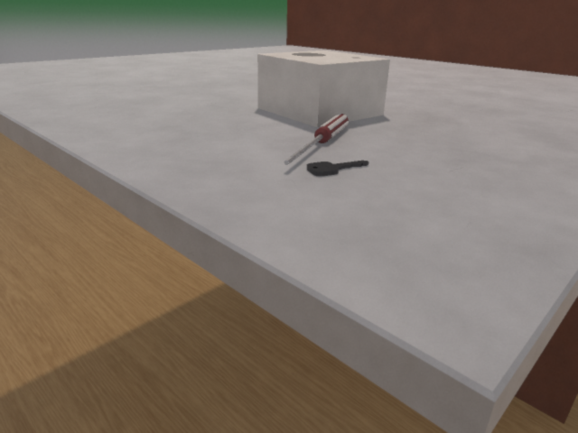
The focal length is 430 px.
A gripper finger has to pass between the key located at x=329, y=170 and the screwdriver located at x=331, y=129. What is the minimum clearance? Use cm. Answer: Approx. 0.9 centimeters.
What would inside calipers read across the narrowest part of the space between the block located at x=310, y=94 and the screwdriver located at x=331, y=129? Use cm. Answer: Approx. 0.9 centimeters.
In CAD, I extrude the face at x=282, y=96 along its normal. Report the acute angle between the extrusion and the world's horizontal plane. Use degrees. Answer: Approx. 0°.
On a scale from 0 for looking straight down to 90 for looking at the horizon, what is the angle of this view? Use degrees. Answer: Approx. 64°.
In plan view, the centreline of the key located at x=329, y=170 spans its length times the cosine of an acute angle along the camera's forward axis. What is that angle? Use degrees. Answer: Approx. 66°.
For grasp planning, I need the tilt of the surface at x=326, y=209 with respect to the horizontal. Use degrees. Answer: Approx. 0°.
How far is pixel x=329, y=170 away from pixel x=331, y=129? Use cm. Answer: Approx. 9.0 centimeters.
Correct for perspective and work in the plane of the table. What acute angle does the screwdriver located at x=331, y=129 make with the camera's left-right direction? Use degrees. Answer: Approx. 67°.
